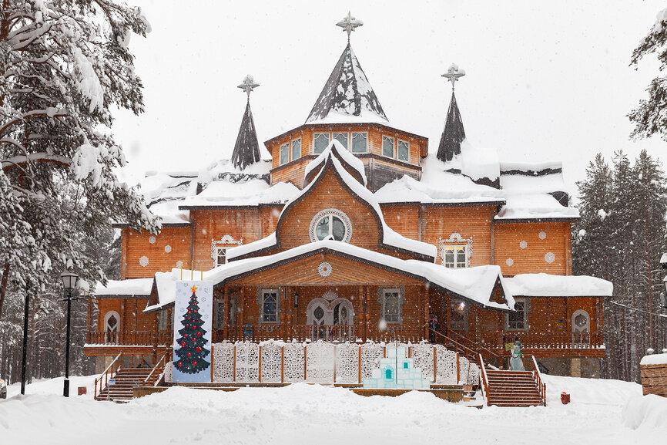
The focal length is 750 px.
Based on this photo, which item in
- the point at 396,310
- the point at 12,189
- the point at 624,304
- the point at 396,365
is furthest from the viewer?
the point at 624,304

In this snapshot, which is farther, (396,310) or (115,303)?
(115,303)

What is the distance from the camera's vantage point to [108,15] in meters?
13.9

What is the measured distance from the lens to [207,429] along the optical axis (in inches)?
424

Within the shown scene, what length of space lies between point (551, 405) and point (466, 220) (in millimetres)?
12953

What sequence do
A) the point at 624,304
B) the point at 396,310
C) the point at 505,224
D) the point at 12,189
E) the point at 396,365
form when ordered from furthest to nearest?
the point at 624,304, the point at 505,224, the point at 396,310, the point at 396,365, the point at 12,189

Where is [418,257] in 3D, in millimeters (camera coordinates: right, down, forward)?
(2984, 1242, 26250)

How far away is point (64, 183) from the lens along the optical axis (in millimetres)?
14742

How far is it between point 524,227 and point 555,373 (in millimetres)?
6292

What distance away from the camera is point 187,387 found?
68.6 ft

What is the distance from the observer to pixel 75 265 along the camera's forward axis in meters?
13.9

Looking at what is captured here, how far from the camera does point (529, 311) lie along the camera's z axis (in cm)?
3047

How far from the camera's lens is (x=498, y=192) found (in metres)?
31.9

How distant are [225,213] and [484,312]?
12.3 m

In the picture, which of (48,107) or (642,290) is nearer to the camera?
(48,107)

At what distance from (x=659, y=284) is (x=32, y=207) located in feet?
129

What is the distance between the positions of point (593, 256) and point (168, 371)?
96.4 ft

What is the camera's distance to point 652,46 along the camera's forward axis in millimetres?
14117

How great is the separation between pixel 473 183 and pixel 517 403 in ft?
50.1

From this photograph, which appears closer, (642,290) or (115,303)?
(115,303)

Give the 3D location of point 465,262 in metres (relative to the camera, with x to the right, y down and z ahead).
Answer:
(5.57, 1.69, 31.58)

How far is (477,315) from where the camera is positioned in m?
25.4

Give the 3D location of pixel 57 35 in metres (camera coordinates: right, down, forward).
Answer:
(-4.70, -3.18, 12.73)
